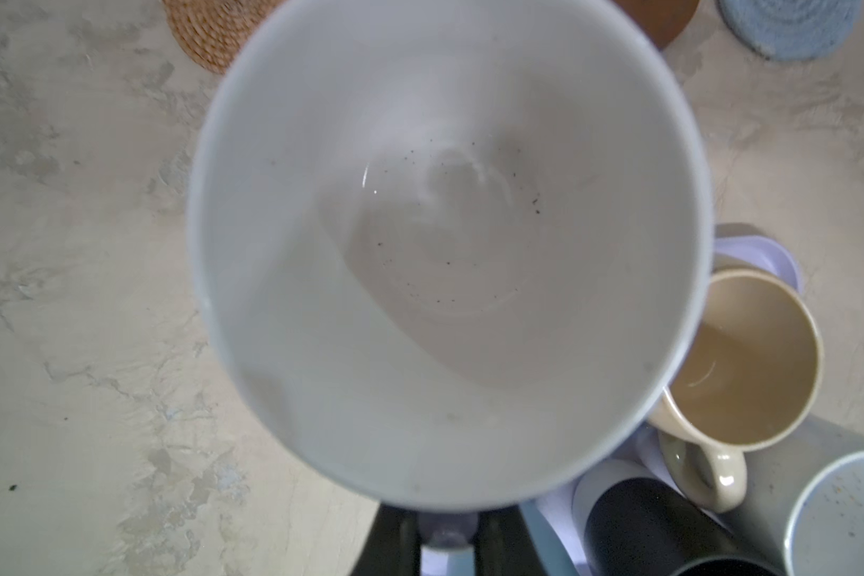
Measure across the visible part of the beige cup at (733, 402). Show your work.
Actual size ≈ 12.3 cm
Edges: (692, 500), (784, 283)
Apparent size = √((784 − 692)² + (500 − 283)²) = 236 px
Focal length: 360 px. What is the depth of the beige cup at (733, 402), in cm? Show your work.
Depth = focal length × actual size / apparent size = 360 × 12.3 / 236 = 18.8 cm
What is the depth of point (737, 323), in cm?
21.2
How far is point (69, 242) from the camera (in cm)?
26.1
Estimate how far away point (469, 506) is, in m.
0.064
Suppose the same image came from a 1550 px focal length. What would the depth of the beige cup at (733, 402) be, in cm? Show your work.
Depth = focal length × actual size / apparent size = 1550 × 12.3 / 236 = 80.8 cm
